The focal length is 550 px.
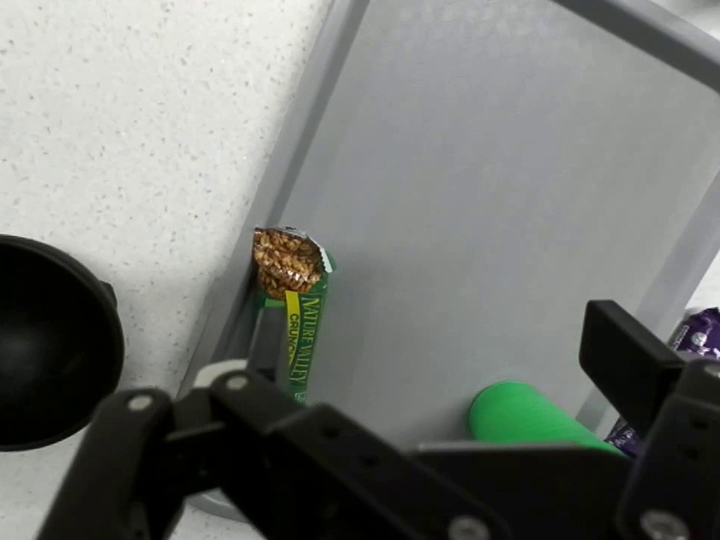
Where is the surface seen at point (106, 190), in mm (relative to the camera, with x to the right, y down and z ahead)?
(-152, -48, 321)

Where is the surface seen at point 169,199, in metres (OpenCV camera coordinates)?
(-0.116, -0.043, 0.329)

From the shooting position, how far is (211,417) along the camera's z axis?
10.9 cm

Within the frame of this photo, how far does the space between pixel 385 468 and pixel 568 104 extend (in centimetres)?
33.1

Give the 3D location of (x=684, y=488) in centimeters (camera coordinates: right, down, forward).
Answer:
(4.4, 3.0, 7.8)

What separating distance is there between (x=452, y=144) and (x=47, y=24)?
24.3 centimetres

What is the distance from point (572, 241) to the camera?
0.38m

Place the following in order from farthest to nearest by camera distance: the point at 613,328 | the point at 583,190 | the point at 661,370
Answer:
the point at 583,190
the point at 613,328
the point at 661,370

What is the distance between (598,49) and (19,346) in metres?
0.40

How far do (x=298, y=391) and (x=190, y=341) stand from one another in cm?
7.9

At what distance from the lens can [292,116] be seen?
31.1cm

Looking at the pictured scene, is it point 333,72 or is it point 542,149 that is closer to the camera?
point 333,72

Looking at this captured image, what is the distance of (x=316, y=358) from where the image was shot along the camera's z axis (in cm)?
37.5

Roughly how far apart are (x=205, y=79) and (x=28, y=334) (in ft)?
0.62

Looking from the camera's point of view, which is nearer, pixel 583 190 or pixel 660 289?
pixel 583 190

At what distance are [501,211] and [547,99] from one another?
0.245 ft

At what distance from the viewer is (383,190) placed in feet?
1.15

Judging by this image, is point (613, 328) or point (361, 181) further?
point (361, 181)

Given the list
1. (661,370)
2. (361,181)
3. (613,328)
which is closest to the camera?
(661,370)

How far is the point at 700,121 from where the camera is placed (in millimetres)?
374

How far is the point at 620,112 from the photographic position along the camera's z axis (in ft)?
1.19

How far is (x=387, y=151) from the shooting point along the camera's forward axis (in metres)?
0.34

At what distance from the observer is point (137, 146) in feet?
1.04
